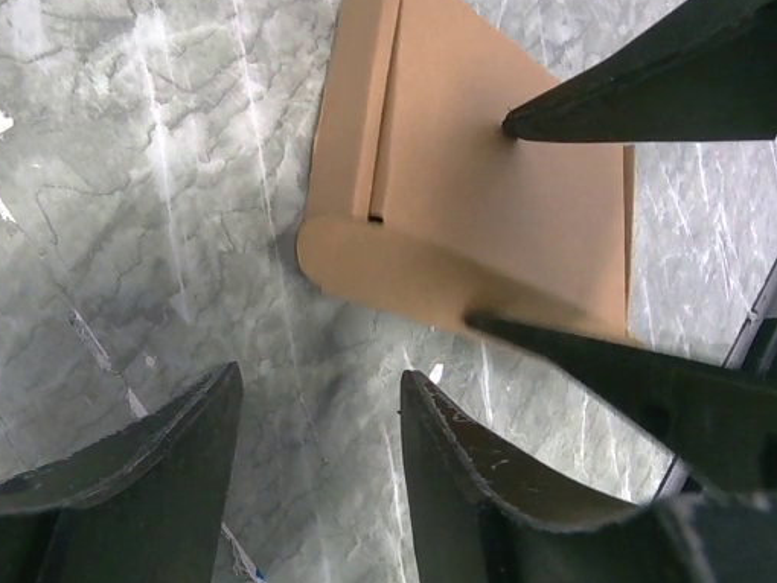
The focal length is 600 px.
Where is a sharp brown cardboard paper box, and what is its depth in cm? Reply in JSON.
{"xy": [439, 216], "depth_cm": 15.9}
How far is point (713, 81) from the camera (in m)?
0.130
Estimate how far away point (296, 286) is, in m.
0.168
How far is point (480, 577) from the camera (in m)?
0.062
